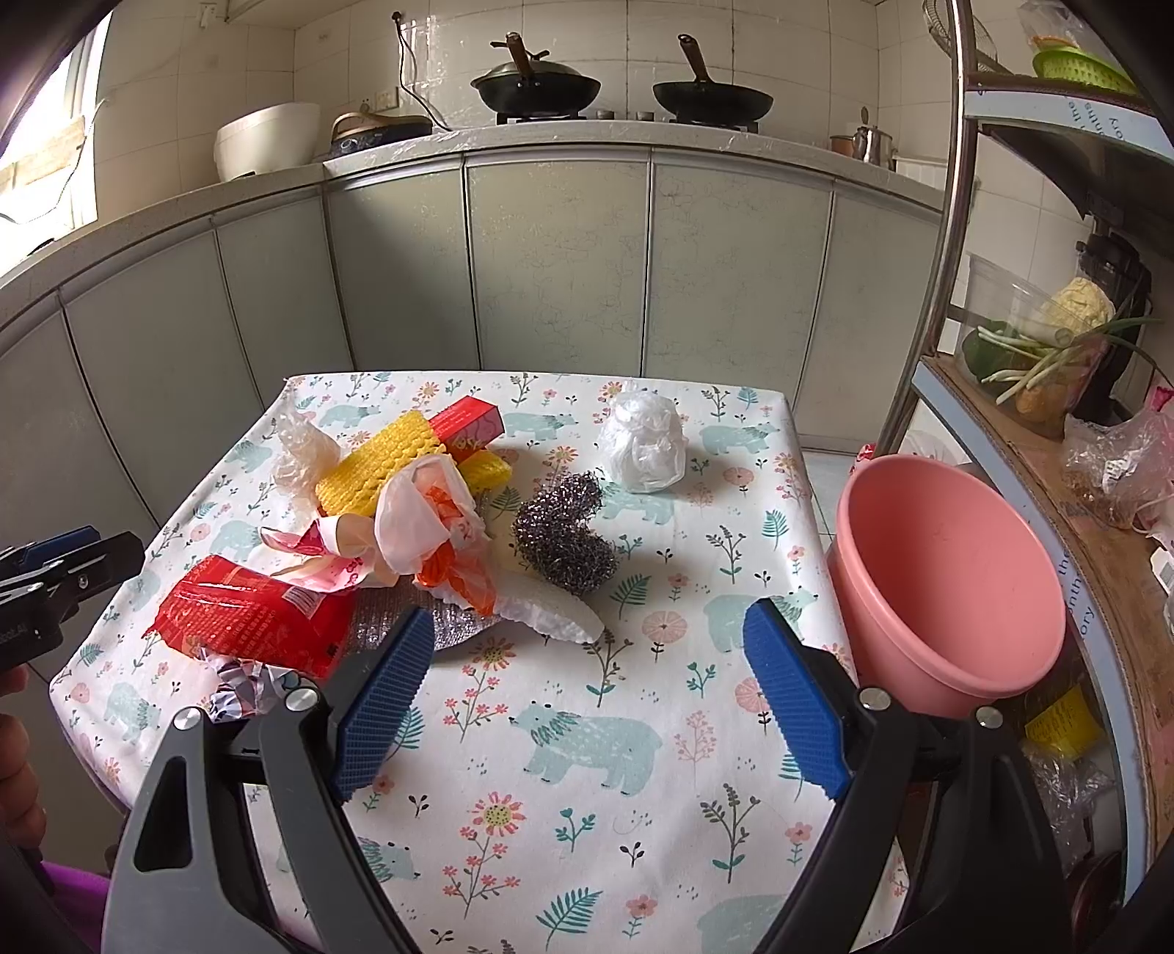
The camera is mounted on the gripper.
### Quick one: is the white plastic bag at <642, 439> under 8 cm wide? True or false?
true

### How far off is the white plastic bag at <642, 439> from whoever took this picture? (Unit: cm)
28.6 cm

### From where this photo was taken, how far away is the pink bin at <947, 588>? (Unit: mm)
328 mm

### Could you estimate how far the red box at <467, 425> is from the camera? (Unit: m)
0.286 m

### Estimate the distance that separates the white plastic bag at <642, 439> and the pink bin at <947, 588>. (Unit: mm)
340 mm

